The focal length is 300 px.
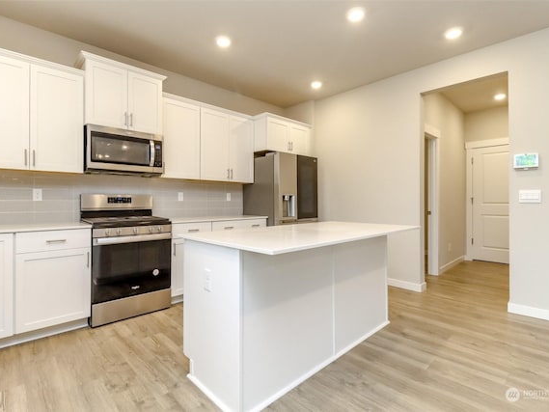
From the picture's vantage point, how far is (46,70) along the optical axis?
2447mm

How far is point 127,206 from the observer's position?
3160 millimetres

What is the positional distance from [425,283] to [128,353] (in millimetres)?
3508

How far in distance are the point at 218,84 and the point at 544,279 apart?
13.8 ft

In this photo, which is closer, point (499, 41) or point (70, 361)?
point (70, 361)

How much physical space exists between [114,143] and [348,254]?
7.61 ft

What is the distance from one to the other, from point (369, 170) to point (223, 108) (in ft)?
7.00

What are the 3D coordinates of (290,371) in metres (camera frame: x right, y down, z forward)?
(0.10, 0.98, 1.76)

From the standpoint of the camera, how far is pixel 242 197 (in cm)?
440

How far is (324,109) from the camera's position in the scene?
4596 millimetres

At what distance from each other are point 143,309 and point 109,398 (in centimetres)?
123

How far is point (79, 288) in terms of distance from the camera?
8.05 ft

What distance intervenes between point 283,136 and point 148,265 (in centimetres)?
248

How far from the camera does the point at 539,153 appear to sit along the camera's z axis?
9.23ft

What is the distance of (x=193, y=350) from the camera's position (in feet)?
5.93

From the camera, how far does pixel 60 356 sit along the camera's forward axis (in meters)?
2.06

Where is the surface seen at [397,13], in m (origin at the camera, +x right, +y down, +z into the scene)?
(1.02, -1.62, 2.51)

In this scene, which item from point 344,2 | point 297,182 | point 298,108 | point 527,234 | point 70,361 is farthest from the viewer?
point 298,108

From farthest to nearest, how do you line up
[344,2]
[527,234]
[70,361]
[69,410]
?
[527,234]
[344,2]
[70,361]
[69,410]

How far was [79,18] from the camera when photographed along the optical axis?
2.52m

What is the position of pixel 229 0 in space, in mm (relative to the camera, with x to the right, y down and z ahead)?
(-358, -1615, 2327)

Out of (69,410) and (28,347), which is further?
(28,347)
